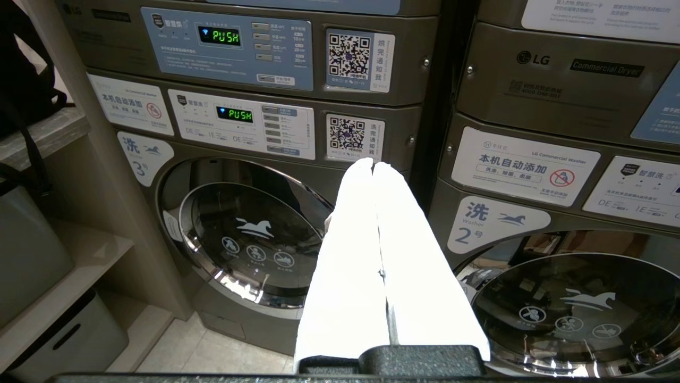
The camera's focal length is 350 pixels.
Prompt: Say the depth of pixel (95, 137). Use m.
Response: Close to 0.791 m.

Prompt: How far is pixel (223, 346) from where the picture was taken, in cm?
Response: Roughly 127.7 cm from the viewpoint.

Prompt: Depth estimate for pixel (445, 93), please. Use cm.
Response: I'd estimate 56.0 cm.

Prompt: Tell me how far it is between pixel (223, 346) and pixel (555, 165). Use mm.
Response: ~1226 mm

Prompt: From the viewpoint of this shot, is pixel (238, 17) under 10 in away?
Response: nope

